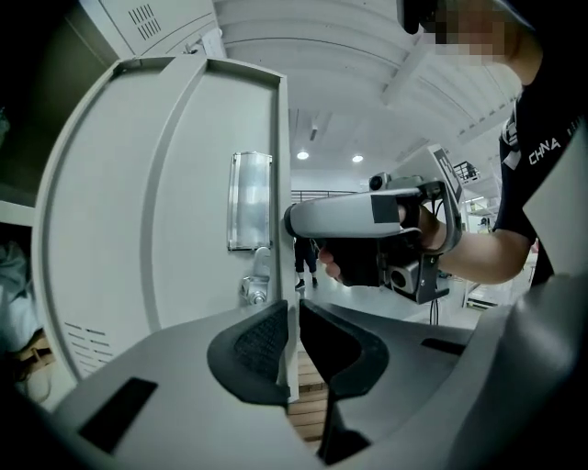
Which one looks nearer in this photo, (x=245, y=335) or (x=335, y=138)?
(x=245, y=335)

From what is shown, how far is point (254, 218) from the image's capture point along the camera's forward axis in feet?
0.433

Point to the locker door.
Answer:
(165, 230)

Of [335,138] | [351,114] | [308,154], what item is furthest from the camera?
[308,154]

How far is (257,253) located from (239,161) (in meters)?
0.098

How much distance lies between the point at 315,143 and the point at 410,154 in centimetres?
348.6

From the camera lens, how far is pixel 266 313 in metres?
0.080

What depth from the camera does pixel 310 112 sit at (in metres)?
3.413

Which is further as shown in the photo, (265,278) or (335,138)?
(335,138)

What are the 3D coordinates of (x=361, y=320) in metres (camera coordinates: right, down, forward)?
(0.038, 0.050, 0.066)

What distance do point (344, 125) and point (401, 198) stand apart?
16.385 ft

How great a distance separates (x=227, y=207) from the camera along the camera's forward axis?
0.423 ft

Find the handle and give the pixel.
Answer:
(258, 279)

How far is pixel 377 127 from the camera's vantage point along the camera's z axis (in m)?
3.186

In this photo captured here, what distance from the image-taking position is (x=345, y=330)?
0.063 metres

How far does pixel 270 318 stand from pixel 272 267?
2.16 inches

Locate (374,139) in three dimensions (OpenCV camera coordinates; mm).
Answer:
(2625, -3032, 3689)

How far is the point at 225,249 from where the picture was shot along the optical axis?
4.99 inches

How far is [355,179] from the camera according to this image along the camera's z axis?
19.794 ft
